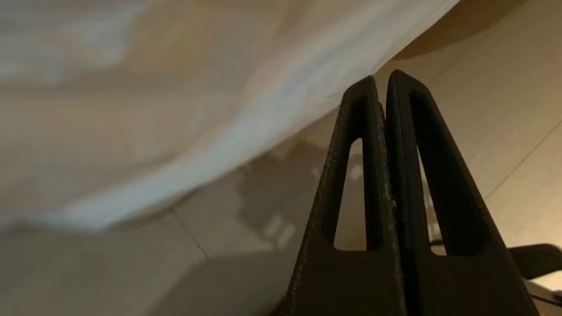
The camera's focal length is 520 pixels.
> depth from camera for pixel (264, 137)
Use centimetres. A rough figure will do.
44 cm
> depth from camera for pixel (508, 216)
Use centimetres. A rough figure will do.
82 cm
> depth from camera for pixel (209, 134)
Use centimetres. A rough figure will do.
41 cm
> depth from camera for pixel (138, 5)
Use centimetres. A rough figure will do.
24 cm
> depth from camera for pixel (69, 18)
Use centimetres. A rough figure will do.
22 cm
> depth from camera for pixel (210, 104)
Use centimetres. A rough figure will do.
38 cm
